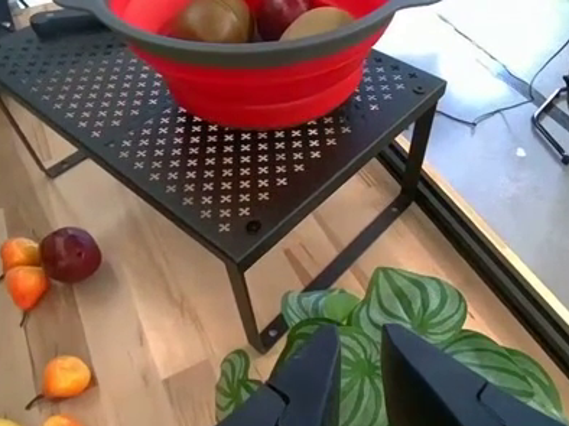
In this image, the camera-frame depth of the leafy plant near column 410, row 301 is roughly 23.9 cm.
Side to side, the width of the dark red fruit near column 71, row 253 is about 4.5 cm.
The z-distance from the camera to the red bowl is 25.7 cm.
